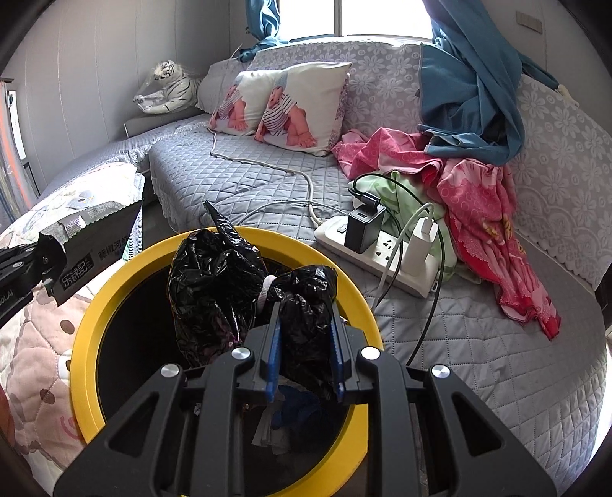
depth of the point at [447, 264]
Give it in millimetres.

309

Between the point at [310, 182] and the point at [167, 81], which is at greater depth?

point at [167, 81]

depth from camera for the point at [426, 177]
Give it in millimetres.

371

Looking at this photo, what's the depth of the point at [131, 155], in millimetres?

995

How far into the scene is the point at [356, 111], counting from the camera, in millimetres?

733

